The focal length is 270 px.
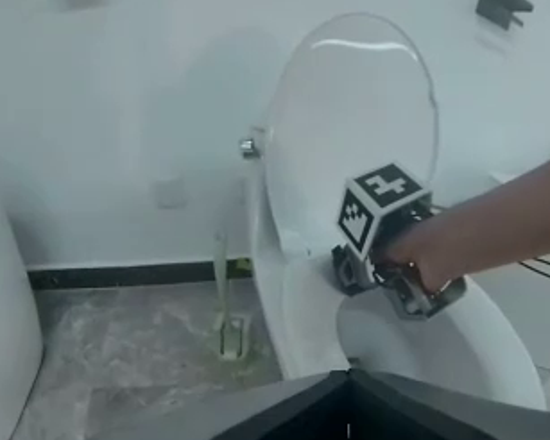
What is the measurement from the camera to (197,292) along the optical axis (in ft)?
3.115

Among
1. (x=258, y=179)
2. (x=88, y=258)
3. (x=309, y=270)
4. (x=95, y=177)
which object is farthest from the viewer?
(x=88, y=258)

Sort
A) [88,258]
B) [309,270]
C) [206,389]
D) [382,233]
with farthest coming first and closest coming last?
1. [88,258]
2. [206,389]
3. [309,270]
4. [382,233]

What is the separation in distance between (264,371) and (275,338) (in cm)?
41.0

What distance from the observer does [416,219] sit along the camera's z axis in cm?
24.3

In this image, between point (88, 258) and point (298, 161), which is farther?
point (88, 258)

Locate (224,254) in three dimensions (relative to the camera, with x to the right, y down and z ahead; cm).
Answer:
(-10.1, 6.9, 55.0)

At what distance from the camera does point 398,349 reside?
48.9 cm

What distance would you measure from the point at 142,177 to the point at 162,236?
20.6 cm

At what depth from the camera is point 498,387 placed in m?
0.258

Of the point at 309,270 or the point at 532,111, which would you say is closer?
the point at 309,270

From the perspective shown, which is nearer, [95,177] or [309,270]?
[309,270]

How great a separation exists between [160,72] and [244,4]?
10.46 inches

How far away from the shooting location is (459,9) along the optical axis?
60.0 centimetres

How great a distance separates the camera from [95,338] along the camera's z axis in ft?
2.530

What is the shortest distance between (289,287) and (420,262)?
0.690 feet

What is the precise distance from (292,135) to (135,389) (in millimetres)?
744

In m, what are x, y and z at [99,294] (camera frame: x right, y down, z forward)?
(-0.650, 0.257, 0.932)

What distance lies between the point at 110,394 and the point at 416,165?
3.111ft

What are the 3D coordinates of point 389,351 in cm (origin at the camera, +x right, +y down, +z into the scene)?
(23.8, 28.7, 50.8)

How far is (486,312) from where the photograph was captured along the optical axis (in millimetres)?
346

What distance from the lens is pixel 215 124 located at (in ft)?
2.423

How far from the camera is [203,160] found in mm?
784
